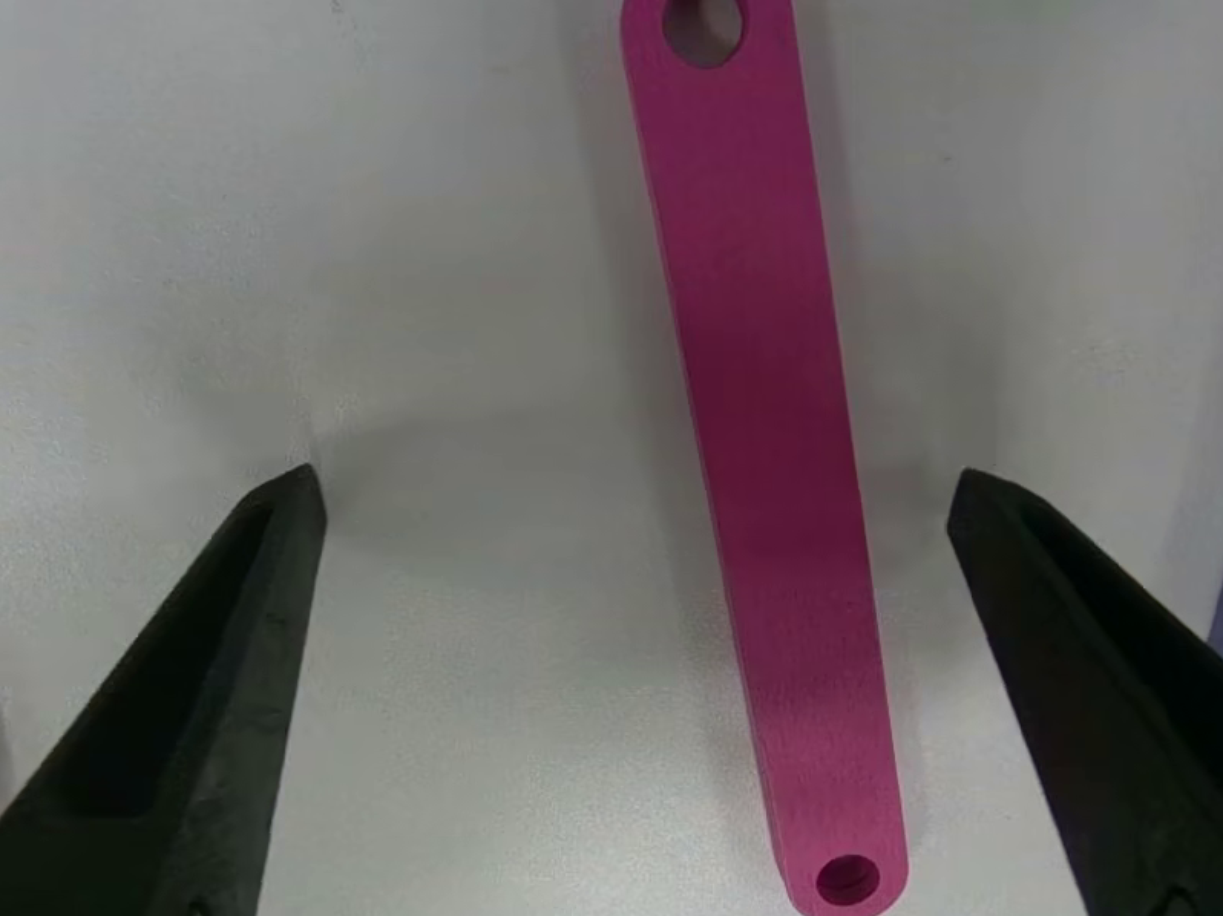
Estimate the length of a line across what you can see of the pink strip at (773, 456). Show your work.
Real span ≈ 1.8 cm
Endpoints: (703, 467), (851, 446)
Span in the image = √((851 − 703)² + (467 − 446)²) = 149 px
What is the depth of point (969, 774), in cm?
14.2
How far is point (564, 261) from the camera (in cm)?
11.6
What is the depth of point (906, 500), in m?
0.127
